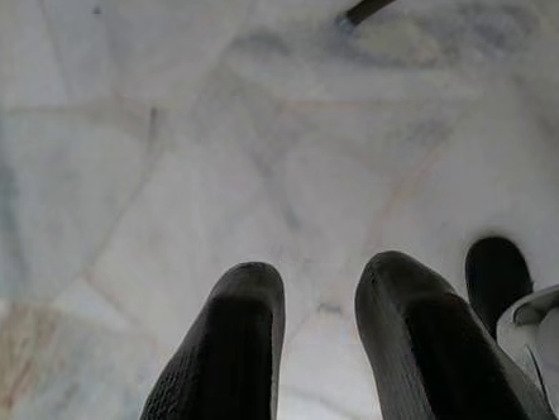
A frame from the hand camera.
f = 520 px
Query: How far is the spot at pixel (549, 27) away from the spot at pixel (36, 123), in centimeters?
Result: 77.8 cm
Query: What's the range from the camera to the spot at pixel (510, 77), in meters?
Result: 0.654 m
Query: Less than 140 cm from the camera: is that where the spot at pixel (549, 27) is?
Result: Yes
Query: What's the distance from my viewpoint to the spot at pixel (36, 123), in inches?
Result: 35.1 in
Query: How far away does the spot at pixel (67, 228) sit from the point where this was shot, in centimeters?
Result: 86.1 cm
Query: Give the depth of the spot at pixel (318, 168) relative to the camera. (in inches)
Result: 28.5 in
